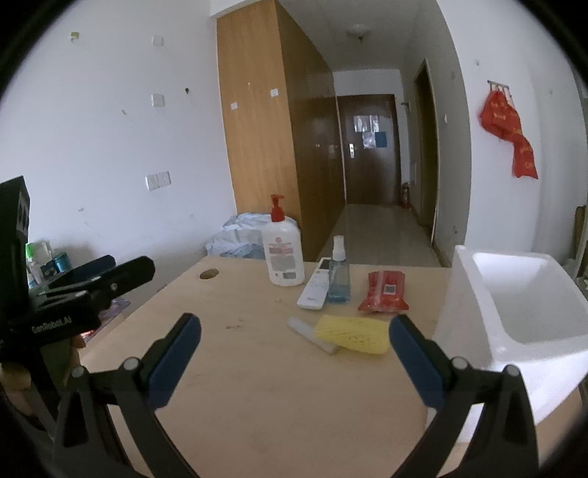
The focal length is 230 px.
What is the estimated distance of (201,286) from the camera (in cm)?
52.6

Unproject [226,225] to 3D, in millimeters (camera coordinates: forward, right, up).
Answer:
(1722, -539, 192)

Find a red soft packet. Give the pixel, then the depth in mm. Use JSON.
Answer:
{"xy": [384, 290], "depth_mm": 367}

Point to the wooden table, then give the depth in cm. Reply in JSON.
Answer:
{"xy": [257, 385], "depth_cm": 26.3}

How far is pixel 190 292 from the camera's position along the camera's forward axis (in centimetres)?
49.9

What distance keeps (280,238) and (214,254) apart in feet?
3.779

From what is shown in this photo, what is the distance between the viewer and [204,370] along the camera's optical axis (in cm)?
28.9

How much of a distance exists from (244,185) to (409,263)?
160.7cm

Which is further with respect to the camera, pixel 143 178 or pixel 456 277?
pixel 143 178

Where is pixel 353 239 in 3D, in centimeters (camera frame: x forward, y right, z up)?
(249.8, 67.3, 11.6)

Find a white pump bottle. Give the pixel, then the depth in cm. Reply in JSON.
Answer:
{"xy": [283, 257], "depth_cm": 45.7}

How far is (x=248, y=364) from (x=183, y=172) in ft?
4.412

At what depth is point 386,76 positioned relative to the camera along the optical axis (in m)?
2.711

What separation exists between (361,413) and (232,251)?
130.8 centimetres

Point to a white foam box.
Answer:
(515, 316)

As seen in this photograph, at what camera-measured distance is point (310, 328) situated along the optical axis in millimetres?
355

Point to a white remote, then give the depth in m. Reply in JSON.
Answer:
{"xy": [314, 283], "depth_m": 0.451}

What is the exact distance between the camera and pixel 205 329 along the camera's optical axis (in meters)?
0.377

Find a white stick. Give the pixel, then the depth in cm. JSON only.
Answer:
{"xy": [311, 336], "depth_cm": 33.8}

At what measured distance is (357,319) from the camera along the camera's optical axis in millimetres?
321

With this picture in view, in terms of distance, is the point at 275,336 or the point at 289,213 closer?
the point at 275,336

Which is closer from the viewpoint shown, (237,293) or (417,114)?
(237,293)

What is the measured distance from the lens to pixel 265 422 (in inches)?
8.24
